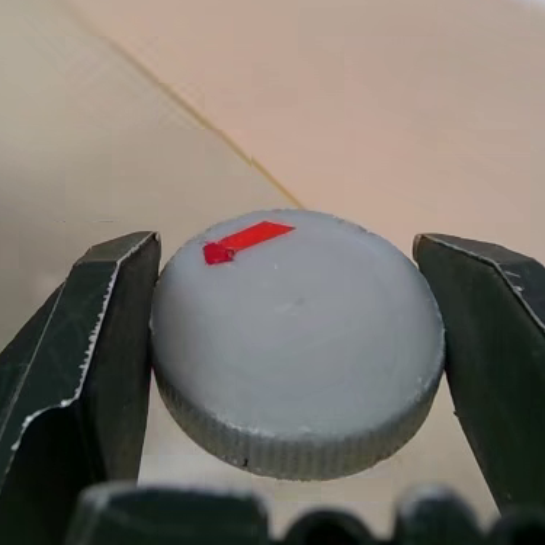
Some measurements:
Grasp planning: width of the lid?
about 4.3 cm
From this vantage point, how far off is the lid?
about 8.1 cm
